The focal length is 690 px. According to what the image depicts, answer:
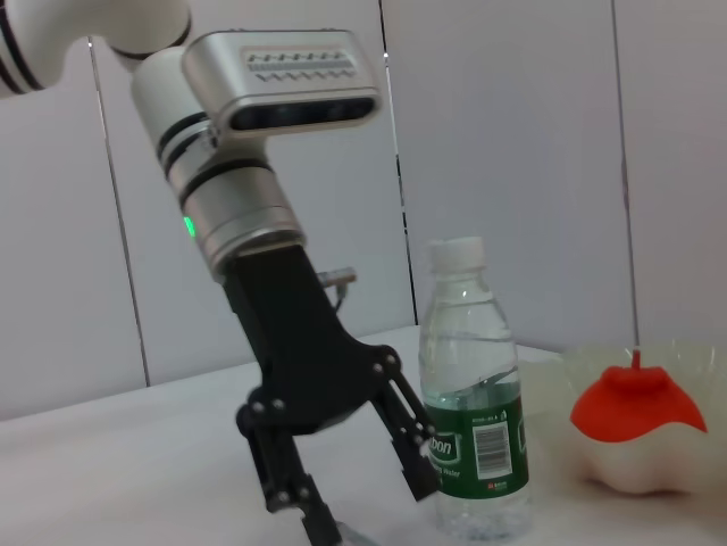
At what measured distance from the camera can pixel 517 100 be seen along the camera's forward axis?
803mm

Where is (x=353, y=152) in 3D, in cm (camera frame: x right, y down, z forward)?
(-2.5, -17.6, 99.3)

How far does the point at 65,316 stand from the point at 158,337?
112 millimetres

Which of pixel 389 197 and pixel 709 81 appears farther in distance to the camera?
pixel 389 197

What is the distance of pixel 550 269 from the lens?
813 mm

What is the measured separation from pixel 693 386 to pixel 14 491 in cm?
55.5

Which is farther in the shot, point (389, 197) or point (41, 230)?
point (389, 197)

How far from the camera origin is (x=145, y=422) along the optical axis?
28.36 inches

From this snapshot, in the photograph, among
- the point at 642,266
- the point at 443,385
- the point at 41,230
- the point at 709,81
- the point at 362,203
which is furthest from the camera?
the point at 362,203

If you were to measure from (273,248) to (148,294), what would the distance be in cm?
56.9

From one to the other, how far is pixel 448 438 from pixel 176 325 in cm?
57.6

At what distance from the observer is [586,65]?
28.04 inches

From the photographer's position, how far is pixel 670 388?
449 millimetres

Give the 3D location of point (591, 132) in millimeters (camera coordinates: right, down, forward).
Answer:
(230, -149, 725)

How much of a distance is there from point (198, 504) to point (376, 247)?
57.6 centimetres

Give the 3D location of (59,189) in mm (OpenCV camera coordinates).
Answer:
(-366, -100, 815)

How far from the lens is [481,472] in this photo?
397 mm

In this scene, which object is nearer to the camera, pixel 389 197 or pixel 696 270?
pixel 696 270

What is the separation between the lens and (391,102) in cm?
101.3

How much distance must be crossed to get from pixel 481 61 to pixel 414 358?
1.224 ft

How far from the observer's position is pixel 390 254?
3.405 feet

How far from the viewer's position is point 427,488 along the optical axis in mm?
372

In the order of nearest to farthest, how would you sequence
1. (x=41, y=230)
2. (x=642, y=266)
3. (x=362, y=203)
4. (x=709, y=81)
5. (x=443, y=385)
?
(x=443, y=385)
(x=709, y=81)
(x=642, y=266)
(x=41, y=230)
(x=362, y=203)
